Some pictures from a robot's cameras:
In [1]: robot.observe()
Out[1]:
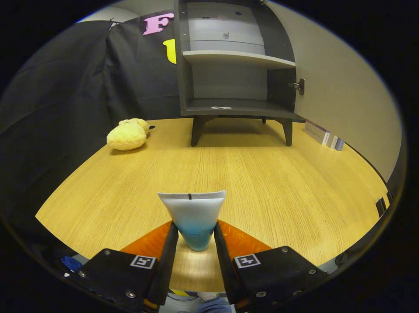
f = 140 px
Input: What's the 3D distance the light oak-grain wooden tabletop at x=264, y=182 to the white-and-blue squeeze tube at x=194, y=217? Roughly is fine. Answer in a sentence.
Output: The straight-line distance between the light oak-grain wooden tabletop at x=264, y=182 and the white-and-blue squeeze tube at x=194, y=217 is 201 mm.
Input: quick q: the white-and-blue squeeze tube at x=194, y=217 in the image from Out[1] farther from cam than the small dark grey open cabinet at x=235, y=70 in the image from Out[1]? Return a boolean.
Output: false
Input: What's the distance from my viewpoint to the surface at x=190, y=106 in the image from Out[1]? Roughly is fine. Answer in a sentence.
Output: Along the camera's viewing axis, the surface at x=190, y=106 in the image from Out[1] is 381 mm out.
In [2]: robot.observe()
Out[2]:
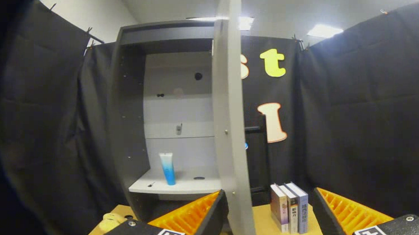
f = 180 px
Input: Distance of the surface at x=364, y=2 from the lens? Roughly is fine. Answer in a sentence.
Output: The camera sees the surface at x=364, y=2 at a depth of 1416 mm.
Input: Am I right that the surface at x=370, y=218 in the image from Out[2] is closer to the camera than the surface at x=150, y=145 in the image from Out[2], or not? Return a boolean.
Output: true
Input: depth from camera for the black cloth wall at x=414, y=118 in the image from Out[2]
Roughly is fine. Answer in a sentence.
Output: From where the picture was taken, the black cloth wall at x=414, y=118 in the image from Out[2] is about 419 mm away.
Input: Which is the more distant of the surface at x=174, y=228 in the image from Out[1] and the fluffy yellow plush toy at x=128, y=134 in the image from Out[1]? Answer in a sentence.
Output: In terms of distance to the camera, between the surface at x=174, y=228 in the image from Out[1] and the fluffy yellow plush toy at x=128, y=134 in the image from Out[1] the larger belongs to the fluffy yellow plush toy at x=128, y=134 in the image from Out[1].
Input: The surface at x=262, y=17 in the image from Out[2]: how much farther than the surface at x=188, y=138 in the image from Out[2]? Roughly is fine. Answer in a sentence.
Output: The surface at x=262, y=17 in the image from Out[2] sits deeper in the scene than the surface at x=188, y=138 in the image from Out[2], by 1705 mm.
